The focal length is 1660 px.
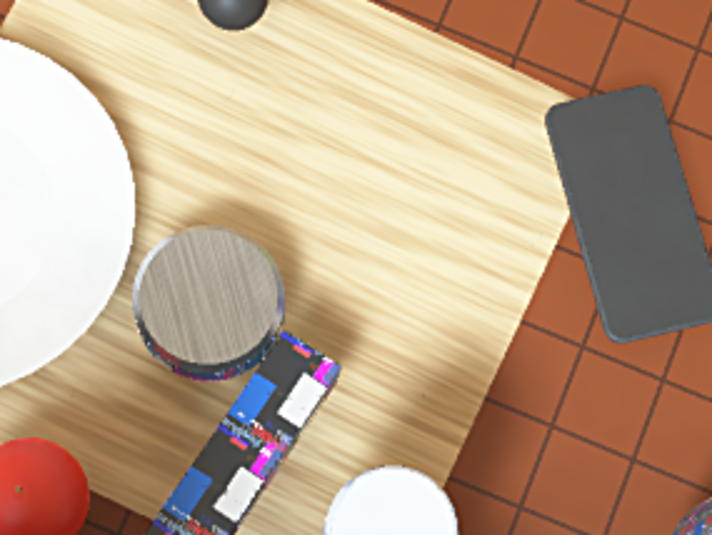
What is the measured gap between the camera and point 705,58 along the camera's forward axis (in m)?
1.019

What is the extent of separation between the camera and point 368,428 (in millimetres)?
951

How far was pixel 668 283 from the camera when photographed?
3.191 feet

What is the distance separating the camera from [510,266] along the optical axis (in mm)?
979

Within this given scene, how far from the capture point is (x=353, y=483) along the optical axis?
2.724ft

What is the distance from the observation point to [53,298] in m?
0.950

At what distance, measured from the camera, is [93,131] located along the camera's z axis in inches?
38.23

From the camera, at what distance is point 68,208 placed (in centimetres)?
96.7
